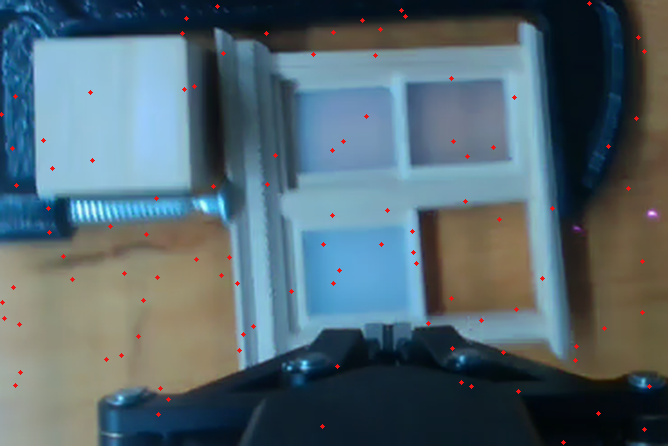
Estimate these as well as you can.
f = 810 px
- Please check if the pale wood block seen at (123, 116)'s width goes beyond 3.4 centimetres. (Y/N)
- Y
